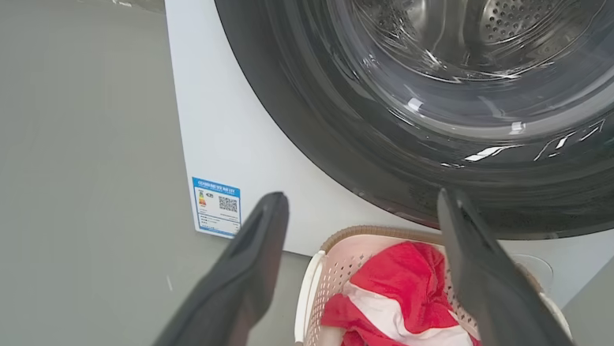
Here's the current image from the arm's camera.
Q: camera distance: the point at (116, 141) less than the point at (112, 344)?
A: No.
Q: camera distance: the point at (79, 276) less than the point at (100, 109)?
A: Yes.
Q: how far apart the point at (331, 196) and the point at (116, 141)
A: Approximately 0.433 metres.
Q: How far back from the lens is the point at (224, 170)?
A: Approximately 0.510 metres.
